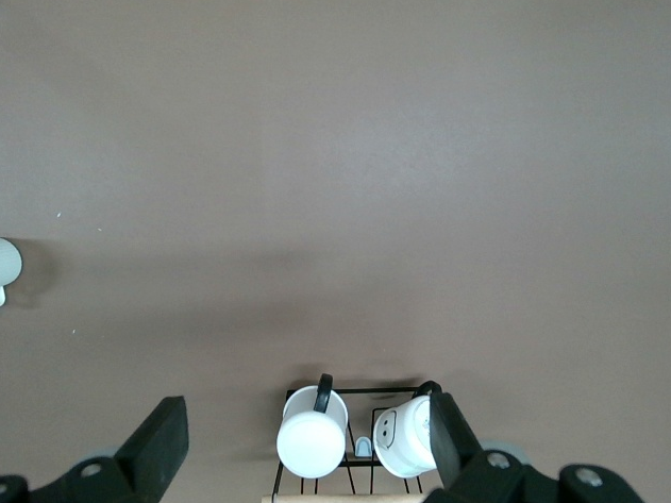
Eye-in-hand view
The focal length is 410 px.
Prompt: From the surface at (324, 79), how far is the surface at (193, 382)?
Response: 506 millimeters.

Prompt: please estimate depth for the surface at (88, 240)
Response: 625 millimeters.

Prompt: Find the distance between the surface at (193, 382) and the camera.
Response: 653 millimeters.

Prompt: How distant is the surface at (257, 333) from the surface at (648, 144)?
Response: 646 millimeters.

